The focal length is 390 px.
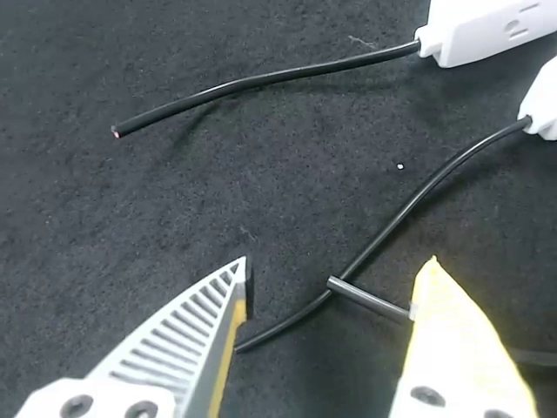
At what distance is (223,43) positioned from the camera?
7.26 inches

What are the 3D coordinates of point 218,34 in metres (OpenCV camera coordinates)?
(-0.023, -0.079, 0.186)

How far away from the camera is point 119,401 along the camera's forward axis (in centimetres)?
7.1

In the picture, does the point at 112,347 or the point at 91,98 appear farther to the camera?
the point at 91,98

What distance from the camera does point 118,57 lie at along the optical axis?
0.191 m

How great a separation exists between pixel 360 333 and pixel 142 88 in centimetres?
14.2

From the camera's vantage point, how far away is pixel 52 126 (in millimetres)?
186

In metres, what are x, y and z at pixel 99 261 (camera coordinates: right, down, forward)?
(-0.071, 0.024, 0.166)

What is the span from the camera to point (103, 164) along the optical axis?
0.582 feet

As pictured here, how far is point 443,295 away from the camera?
4.15 inches

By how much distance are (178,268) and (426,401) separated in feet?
0.357

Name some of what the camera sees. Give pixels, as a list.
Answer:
- loose black cable [392,225]

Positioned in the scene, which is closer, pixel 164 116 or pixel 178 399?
pixel 178 399

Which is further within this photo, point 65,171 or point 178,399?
point 65,171

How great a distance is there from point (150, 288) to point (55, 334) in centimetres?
4.3

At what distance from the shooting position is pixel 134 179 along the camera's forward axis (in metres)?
0.173

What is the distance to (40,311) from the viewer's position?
0.537 feet

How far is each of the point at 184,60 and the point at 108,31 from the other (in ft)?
0.147
